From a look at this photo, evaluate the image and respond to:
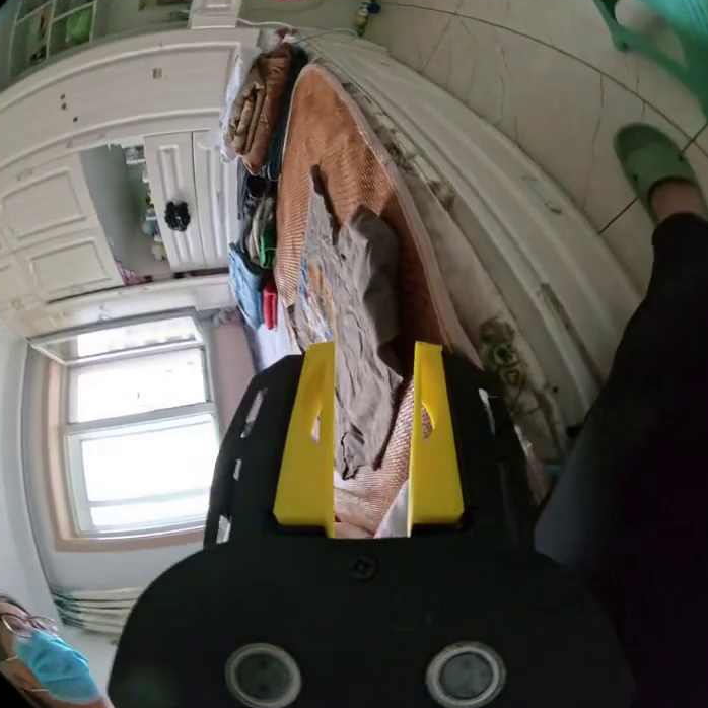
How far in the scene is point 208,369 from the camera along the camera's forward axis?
2316mm

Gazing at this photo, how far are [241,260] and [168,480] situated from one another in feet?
7.251

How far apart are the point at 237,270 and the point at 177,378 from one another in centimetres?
191.8

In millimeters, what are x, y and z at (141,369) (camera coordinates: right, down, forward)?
(-2057, 158, 2342)

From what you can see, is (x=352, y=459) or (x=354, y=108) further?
(x=352, y=459)

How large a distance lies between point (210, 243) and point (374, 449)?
6.197ft

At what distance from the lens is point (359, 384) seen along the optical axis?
0.325m

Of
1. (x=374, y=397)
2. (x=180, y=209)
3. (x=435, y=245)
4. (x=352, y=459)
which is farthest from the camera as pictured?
(x=180, y=209)

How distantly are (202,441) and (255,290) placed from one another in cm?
196.1

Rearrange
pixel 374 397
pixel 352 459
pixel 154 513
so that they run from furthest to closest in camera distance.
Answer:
1. pixel 154 513
2. pixel 352 459
3. pixel 374 397

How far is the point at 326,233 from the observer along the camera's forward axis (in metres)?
0.389

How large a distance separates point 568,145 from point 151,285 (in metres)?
2.336

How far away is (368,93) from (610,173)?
20.63 inches

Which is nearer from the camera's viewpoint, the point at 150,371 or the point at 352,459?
the point at 352,459

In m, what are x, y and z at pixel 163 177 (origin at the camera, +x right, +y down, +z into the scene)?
(-1.042, -0.921, 1.163)

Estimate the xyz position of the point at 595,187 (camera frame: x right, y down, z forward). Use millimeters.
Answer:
(519, -367, 410)

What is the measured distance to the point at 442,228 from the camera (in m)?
0.208

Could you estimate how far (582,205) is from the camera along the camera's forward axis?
17.88 inches

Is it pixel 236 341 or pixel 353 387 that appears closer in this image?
pixel 353 387

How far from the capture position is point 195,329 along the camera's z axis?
2.277 meters

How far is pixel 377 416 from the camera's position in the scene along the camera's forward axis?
11.57 inches

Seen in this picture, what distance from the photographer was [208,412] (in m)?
2.355

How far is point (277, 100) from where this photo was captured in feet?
1.715
